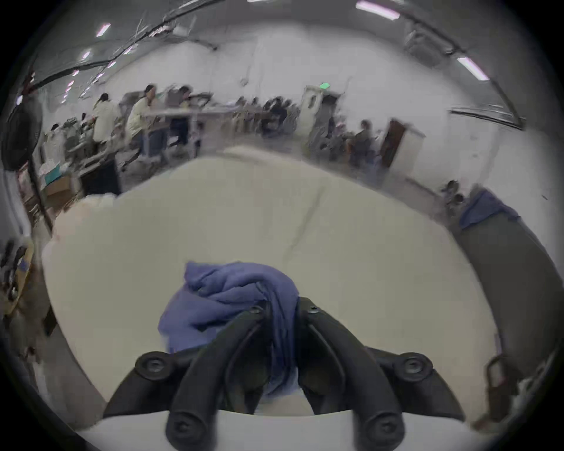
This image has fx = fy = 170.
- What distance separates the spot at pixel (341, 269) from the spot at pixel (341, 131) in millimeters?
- roughly 4011 millimeters
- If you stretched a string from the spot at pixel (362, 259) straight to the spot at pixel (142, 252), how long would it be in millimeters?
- roughly 654 millimeters
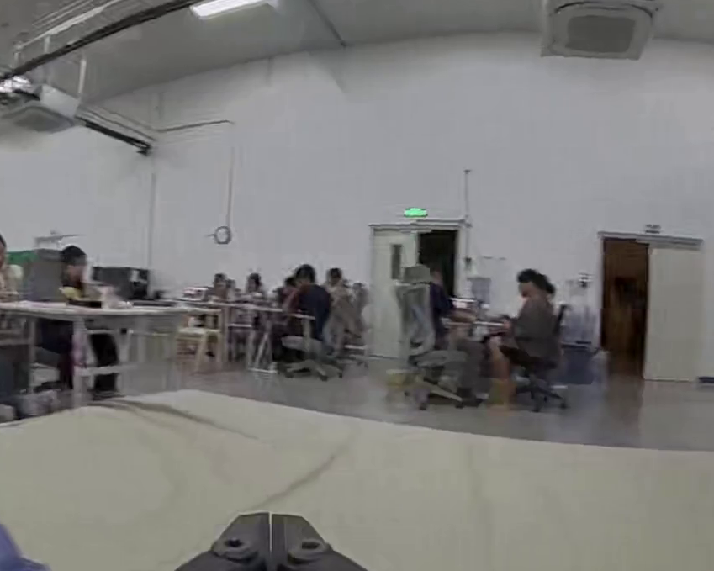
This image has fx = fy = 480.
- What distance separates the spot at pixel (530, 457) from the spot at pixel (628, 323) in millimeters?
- roughly 6456 millimeters
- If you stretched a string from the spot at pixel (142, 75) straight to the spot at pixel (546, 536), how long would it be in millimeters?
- roughly 10194 millimeters
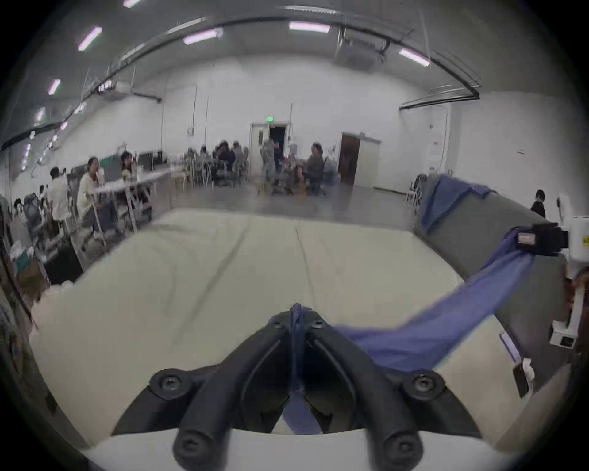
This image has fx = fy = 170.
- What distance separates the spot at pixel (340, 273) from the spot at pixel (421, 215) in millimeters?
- roughly 879 millimeters
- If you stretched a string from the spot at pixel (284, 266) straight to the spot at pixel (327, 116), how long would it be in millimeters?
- roughly 6905 millimeters
